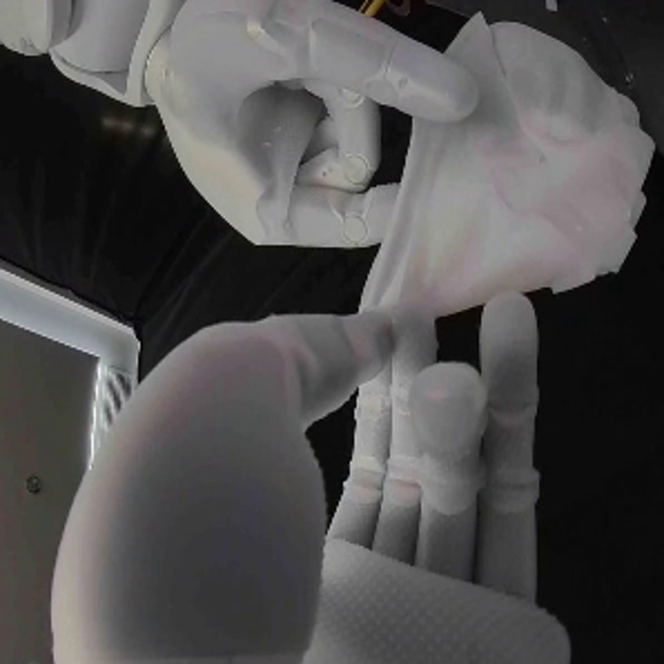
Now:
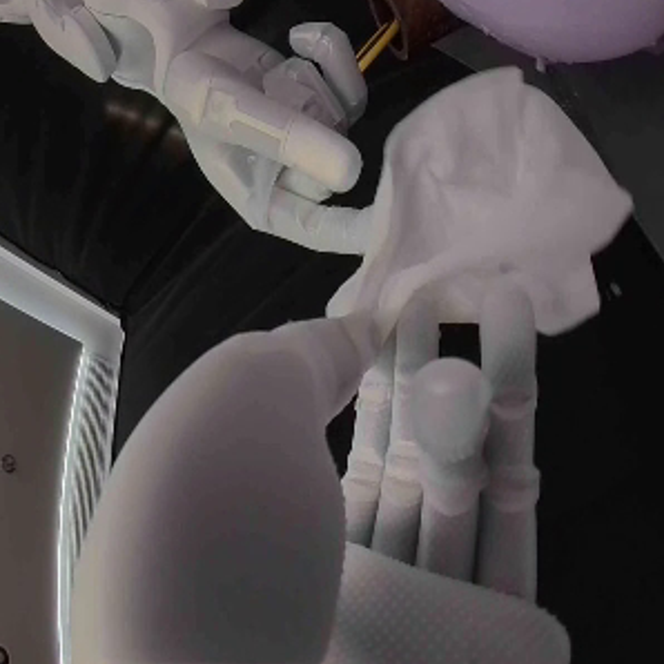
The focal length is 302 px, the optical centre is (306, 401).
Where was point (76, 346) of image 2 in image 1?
[93, 361]
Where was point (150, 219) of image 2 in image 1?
[155, 226]
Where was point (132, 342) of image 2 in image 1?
[147, 350]
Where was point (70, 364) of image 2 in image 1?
[88, 380]
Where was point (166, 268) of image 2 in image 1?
[175, 273]
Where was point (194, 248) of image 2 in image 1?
[203, 249]
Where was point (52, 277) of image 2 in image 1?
[63, 296]
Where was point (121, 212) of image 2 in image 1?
[126, 223]
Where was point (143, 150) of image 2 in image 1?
[141, 160]
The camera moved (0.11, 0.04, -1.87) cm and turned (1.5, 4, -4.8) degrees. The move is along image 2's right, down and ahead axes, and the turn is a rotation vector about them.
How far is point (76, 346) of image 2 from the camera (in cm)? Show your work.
Match in image 1: (93, 361)
Lens distortion: too large to triangulate
Depth by eye ≈ 116.8 cm
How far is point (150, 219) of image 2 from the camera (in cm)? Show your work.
Match in image 1: (155, 226)
Lens distortion: too large to triangulate
Depth by eye ≈ 105.9 cm
